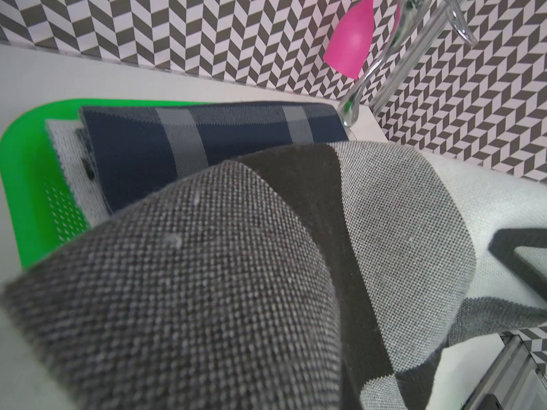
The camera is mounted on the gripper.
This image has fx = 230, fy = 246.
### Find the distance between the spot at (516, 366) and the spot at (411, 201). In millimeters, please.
approx. 620 millimetres

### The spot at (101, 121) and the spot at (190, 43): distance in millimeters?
approx. 332 millimetres

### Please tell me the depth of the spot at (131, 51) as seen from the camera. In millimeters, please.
approx. 451 millimetres

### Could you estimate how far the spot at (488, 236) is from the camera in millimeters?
approx. 119 millimetres

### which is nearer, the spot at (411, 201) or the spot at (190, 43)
the spot at (411, 201)

